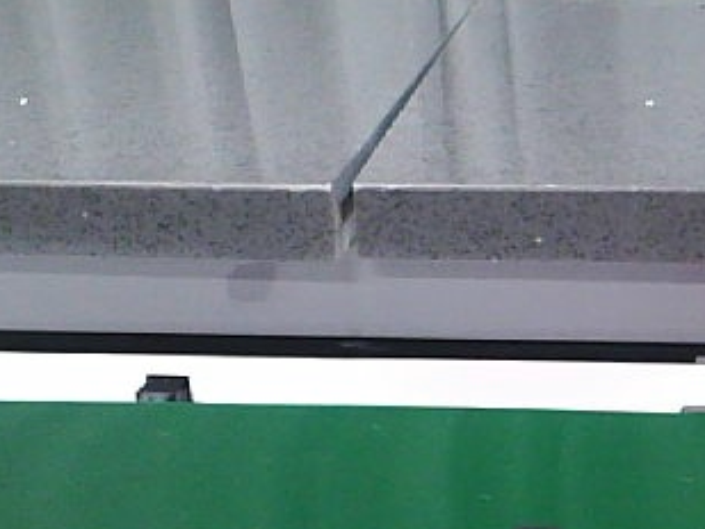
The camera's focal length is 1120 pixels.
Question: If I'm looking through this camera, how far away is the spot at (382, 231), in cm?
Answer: 55.2 cm, roughly.

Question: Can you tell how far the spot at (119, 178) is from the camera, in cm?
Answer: Estimated at 57.6 cm.

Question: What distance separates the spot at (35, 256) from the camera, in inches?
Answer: It's about 23.7 in away.

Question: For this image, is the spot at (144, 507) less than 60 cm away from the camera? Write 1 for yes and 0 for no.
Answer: 1

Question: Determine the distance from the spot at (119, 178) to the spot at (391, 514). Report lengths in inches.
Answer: I get 11.6 in.

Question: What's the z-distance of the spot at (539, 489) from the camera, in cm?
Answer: The camera is 34.1 cm from the spot at (539, 489).

